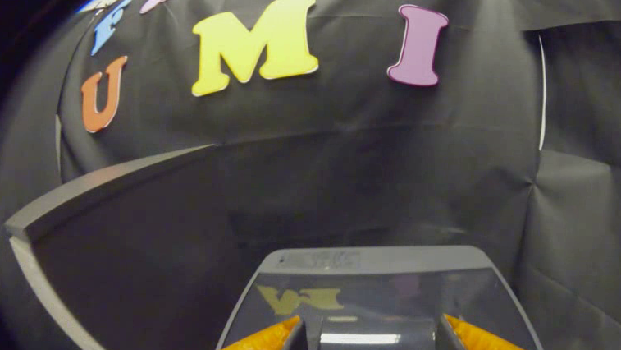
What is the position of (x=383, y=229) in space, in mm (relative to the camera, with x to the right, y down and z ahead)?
(222, 191, 774)

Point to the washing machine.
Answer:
(369, 260)

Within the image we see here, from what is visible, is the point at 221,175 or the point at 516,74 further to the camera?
the point at 221,175

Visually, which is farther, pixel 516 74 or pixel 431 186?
pixel 431 186

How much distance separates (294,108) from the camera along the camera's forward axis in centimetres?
67.7

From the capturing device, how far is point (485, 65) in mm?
541

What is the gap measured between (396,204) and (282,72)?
535 mm

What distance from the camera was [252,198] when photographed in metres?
0.772

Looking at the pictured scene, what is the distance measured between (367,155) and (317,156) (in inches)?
5.40

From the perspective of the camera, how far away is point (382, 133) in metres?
0.684

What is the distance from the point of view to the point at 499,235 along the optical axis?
57.8 centimetres

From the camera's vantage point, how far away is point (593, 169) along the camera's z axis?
0.325 m

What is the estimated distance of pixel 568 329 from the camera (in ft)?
0.959

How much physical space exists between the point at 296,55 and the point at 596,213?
0.839 meters

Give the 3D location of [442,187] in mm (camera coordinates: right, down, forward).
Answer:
(379, 34, 698)

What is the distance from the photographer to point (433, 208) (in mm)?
728

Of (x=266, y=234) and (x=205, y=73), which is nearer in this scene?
(x=205, y=73)

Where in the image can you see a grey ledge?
(89,195)

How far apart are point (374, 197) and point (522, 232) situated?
444 millimetres
